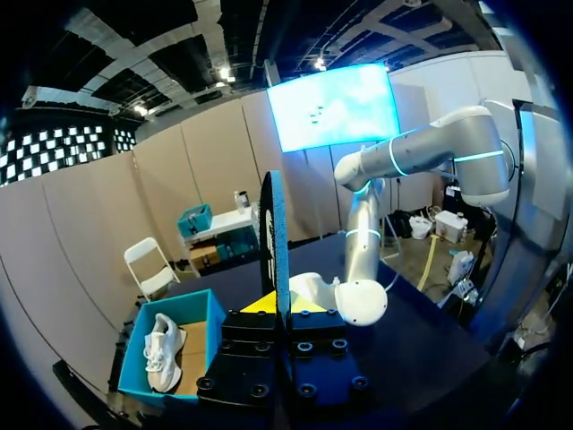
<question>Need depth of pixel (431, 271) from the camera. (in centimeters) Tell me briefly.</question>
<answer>Approximately 137 cm.</answer>
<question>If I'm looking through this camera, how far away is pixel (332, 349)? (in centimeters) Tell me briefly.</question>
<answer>It's about 6 cm away.</answer>
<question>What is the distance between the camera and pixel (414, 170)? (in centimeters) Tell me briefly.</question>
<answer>34 cm from the camera.</answer>
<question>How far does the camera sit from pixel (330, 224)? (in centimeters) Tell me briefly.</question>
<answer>The depth is 224 cm.</answer>
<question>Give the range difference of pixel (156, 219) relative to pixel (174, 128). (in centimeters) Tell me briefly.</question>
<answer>Just about 36 cm.</answer>
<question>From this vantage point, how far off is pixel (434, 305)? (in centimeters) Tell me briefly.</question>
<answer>Looks like 41 cm.</answer>
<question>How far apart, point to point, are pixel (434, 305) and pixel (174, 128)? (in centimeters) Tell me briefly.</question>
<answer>Approximately 260 cm.</answer>
